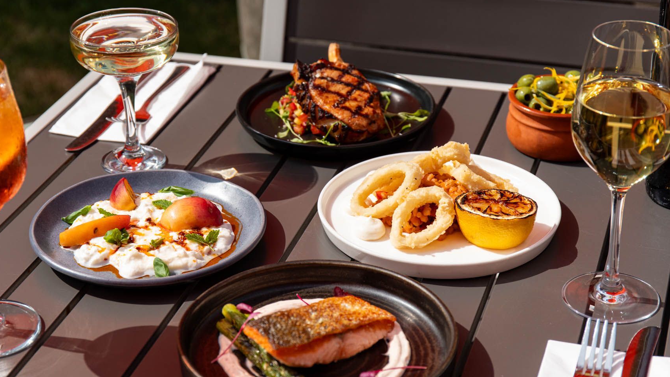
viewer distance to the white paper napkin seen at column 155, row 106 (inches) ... 55.8
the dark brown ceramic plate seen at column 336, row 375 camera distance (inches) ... 38.2
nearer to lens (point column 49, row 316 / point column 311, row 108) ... point column 49, row 316
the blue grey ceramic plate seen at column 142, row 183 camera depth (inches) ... 48.0
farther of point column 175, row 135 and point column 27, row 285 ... point column 175, row 135
